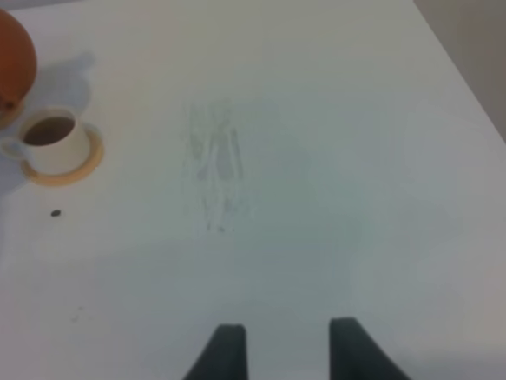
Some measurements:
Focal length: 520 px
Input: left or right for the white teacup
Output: left
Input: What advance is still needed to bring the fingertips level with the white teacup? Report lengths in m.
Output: 0.369 m
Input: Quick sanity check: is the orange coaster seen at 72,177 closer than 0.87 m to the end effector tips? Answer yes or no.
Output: yes
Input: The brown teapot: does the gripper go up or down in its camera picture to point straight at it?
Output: up
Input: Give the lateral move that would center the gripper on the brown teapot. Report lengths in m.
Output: 0.208 m left
